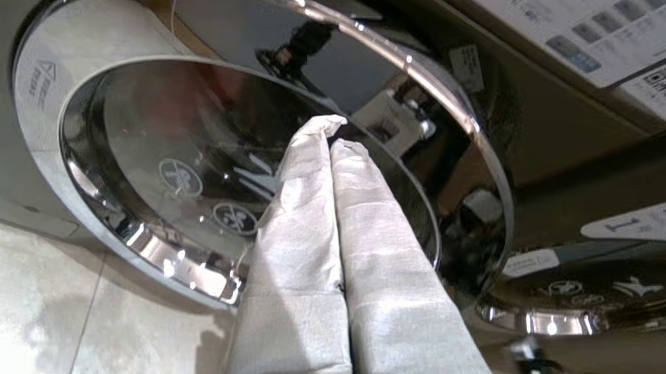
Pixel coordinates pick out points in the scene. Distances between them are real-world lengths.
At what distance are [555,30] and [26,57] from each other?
1.457 ft

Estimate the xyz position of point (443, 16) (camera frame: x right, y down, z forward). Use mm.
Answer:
(81, -128, 379)

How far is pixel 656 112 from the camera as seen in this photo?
49.7 cm

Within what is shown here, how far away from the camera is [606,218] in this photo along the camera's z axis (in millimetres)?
675

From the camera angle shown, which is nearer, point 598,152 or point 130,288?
point 598,152

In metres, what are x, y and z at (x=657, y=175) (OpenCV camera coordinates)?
(0.366, -0.013, 0.605)

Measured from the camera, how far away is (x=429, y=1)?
36.5 cm

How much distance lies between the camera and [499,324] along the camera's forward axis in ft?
3.502

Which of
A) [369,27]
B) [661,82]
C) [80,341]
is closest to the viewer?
[369,27]

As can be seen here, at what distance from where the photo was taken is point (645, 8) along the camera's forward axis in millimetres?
366

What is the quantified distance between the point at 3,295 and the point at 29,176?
13.26 inches

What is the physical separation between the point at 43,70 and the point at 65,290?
0.629m

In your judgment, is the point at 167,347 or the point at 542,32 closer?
the point at 542,32

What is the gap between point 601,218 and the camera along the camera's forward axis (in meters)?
0.676

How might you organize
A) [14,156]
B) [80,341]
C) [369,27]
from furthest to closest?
[80,341]
[14,156]
[369,27]

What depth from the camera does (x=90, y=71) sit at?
16.95 inches

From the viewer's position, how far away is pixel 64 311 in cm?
90.6

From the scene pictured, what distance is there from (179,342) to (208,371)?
0.285ft

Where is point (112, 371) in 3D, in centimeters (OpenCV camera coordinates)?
(-42.7, 35.6, 92.4)

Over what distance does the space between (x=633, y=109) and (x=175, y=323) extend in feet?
2.944

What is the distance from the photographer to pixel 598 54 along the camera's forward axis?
1.355ft

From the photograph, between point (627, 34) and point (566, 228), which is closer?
point (627, 34)
